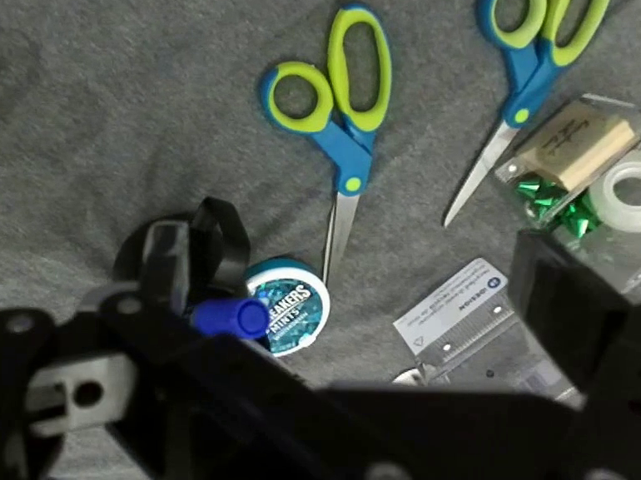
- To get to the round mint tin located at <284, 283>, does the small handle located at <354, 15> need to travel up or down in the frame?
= down
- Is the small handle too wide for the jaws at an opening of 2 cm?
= Yes
